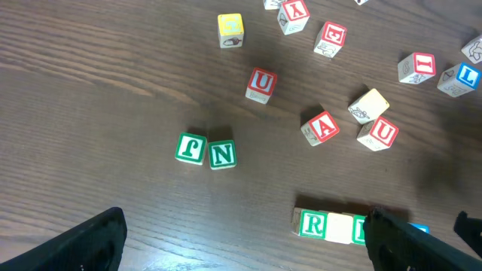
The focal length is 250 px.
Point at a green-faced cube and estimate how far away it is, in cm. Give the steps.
Pixel: (191, 144)
Edges: (188, 162), (194, 134)
Apparent span = √((194 − 188)² + (162 − 134)²) = 29 px
Actual span ≈ 3.1 cm
Distance = focal length × actual span / apparent span = 250 × 3.1 / 29 = 26.7 cm
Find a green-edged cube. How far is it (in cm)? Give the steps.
Pixel: (357, 238)
Edges: (358, 215), (358, 244)
Apparent span = 244 − 215 = 29 px
Actual span ≈ 3.1 cm
Distance = focal length × actual span / apparent span = 250 × 3.1 / 29 = 26.7 cm
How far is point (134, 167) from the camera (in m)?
0.292
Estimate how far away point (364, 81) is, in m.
0.342
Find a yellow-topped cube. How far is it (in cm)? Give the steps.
Pixel: (230, 25)
Edges: (218, 30), (243, 30)
Apparent span = 243 − 218 = 25 px
Actual span ≈ 3.1 cm
Distance = focal length × actual span / apparent span = 250 × 3.1 / 25 = 31.0 cm
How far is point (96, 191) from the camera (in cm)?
28.3
